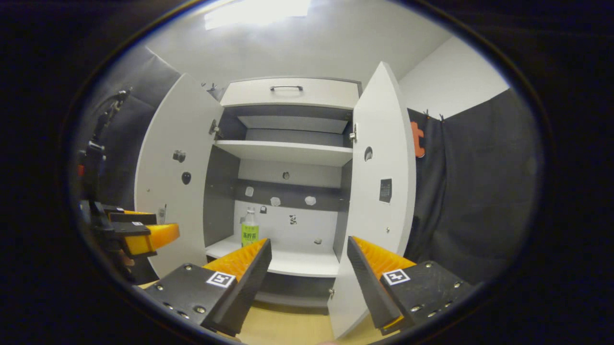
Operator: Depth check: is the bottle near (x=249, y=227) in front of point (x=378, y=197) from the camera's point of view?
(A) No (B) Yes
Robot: A
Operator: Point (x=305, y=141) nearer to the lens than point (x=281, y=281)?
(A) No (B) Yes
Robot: A
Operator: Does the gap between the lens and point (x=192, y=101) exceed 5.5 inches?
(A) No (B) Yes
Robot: B
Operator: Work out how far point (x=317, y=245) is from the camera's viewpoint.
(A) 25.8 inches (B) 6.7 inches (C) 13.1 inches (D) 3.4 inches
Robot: A
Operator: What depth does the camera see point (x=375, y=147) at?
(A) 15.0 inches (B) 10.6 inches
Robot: B
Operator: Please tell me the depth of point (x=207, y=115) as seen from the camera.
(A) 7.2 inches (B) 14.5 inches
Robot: B
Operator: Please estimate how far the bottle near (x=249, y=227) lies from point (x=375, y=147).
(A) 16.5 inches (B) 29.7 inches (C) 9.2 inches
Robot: A
